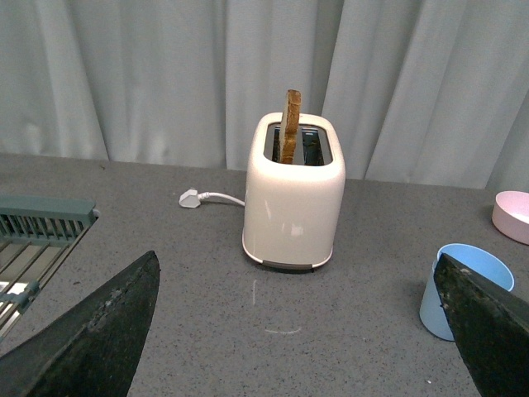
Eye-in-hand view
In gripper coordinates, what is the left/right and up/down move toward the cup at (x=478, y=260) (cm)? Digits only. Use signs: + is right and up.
[+25.3, -19.4]
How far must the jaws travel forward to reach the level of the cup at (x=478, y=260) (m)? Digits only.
0.233
